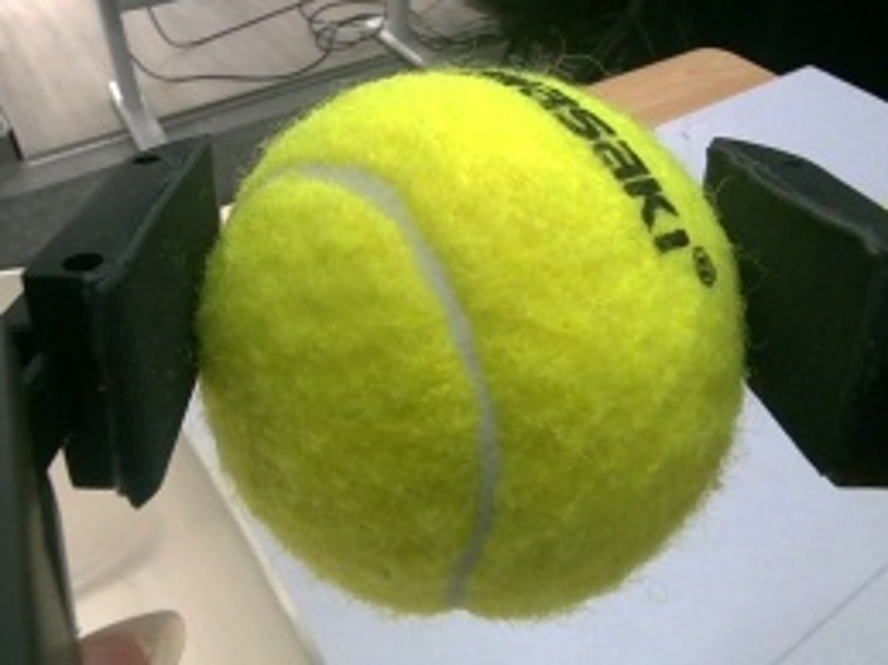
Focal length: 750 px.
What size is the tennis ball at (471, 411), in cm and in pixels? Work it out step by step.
Real size ≈ 6.6 cm
Edges: (471, 73), (471, 611)
Apparent size = 611 - 73 = 538 px
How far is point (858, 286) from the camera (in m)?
0.080
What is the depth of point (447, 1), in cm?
242.2
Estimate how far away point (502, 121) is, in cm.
8.7
